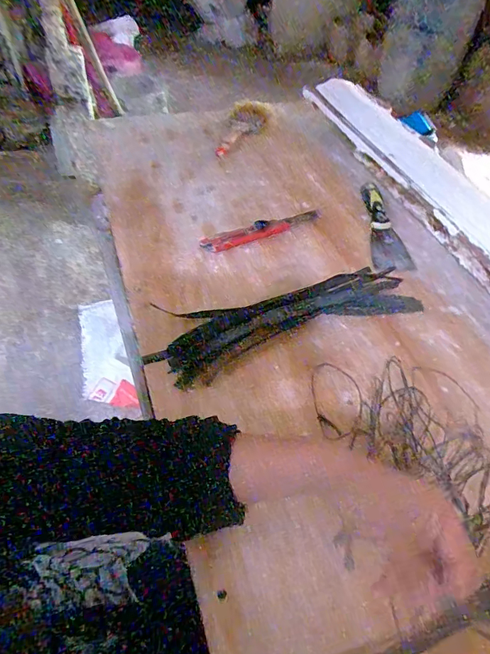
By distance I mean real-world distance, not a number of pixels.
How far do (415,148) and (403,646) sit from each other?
2.246ft

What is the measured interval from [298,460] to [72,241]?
1717 millimetres

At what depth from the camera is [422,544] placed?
37.0 centimetres

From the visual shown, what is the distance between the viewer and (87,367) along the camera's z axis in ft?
4.483

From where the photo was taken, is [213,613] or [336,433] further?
[336,433]

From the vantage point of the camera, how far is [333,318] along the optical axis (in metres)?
0.541

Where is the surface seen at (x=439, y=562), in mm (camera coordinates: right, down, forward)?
(164, 198, 362)

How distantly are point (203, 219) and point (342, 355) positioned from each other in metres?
0.311

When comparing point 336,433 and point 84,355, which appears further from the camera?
point 84,355

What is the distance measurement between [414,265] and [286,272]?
185mm

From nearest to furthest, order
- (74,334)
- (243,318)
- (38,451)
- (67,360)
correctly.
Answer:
(38,451)
(243,318)
(67,360)
(74,334)

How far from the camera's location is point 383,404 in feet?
1.507

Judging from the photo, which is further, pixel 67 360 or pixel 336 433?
pixel 67 360

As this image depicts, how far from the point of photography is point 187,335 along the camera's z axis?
19.45 inches

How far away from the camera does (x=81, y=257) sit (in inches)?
70.67

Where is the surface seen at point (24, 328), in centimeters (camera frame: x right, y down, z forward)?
(-78.5, 0.6, 153.6)

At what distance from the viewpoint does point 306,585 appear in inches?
13.79

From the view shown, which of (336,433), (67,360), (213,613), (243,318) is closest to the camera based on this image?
(213,613)

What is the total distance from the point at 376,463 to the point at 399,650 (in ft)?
0.462

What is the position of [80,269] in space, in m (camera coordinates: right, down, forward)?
(-0.667, -0.232, 1.750)

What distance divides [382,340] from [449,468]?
0.172 meters

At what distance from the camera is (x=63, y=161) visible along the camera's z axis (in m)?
2.067

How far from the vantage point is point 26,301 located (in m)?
1.627
